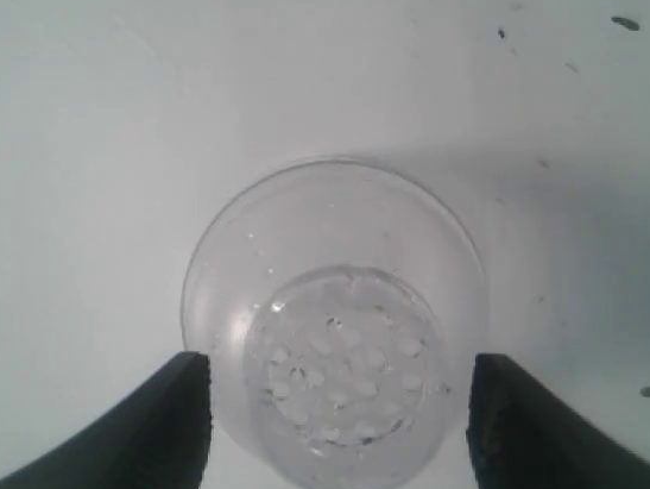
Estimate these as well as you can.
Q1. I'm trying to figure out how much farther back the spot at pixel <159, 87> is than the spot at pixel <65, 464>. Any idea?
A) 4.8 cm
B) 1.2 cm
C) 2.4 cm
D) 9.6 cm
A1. D)

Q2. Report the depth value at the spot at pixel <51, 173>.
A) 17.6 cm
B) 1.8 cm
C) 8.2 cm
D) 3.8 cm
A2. A)

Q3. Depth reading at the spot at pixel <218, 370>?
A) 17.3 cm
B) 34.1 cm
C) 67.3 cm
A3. A)

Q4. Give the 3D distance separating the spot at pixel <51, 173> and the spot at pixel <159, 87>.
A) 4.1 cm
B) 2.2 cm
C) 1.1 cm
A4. A)

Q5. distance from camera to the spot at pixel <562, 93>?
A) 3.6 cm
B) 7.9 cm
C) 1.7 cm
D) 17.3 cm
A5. D)

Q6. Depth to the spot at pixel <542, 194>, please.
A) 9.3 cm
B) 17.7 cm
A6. B)

